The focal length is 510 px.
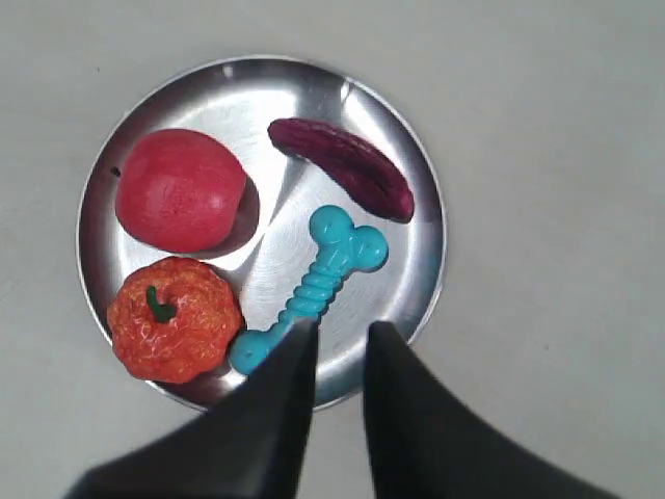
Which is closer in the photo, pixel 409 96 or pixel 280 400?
pixel 280 400

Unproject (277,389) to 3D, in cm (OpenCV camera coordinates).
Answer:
(-0.9, 2.6, 8.4)

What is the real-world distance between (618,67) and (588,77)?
0.03m

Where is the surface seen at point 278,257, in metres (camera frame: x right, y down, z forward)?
(-0.038, 0.021, 0.374)

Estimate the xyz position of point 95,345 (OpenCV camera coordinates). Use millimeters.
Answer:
(-167, 82, 366)

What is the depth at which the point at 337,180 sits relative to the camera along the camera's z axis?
0.36m

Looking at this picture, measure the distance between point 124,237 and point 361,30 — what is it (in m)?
0.24

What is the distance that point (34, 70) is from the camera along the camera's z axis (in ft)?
1.27

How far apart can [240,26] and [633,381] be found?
1.295 feet

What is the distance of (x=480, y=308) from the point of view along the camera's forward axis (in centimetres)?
38.0

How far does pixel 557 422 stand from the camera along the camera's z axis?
373mm

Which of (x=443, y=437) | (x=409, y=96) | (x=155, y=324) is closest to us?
(x=443, y=437)

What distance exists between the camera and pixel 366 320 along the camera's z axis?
371 mm

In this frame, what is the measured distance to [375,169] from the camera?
0.35 metres

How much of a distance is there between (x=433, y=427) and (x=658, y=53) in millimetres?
447

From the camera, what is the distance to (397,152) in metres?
0.38

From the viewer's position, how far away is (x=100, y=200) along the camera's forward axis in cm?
36.1

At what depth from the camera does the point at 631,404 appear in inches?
14.80

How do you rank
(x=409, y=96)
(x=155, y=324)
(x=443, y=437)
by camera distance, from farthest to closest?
(x=409, y=96) → (x=155, y=324) → (x=443, y=437)

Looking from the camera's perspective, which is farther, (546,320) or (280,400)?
(546,320)

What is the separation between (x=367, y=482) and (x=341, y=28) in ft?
1.11

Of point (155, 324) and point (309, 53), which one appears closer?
point (155, 324)

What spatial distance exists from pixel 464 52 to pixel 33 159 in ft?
1.10
